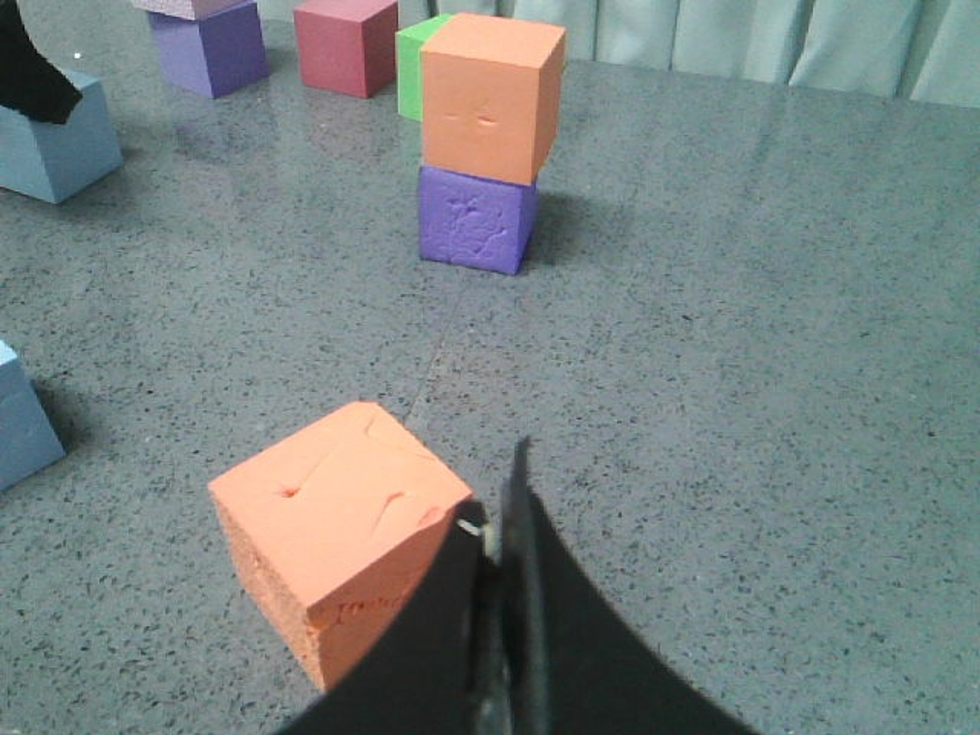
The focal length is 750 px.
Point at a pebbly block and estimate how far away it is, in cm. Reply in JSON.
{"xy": [475, 221], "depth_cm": 41.9}
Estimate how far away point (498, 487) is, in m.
0.321
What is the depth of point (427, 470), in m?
0.250
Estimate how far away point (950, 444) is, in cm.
35.0
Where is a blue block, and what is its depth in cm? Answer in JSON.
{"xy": [49, 161], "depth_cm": 46.5}
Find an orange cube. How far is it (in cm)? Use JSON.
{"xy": [492, 69], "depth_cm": 36.2}
